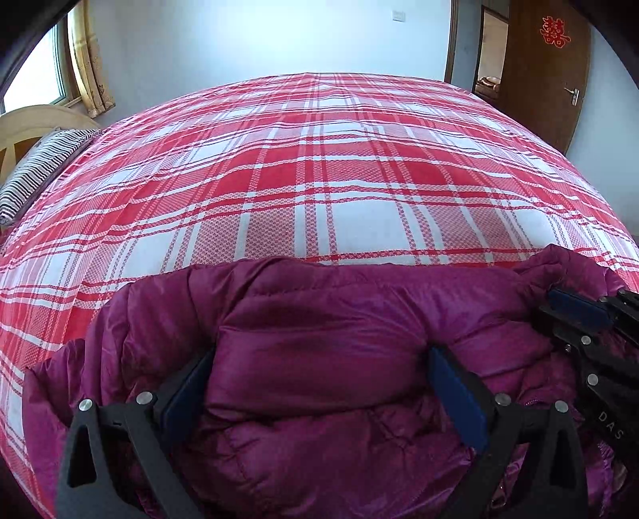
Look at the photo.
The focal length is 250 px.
closest between the surface at (302, 188) and the jacket at (320, 359): the jacket at (320, 359)
nearest to cam (the surface at (460, 248)|the bed at (320, 180)): the surface at (460, 248)
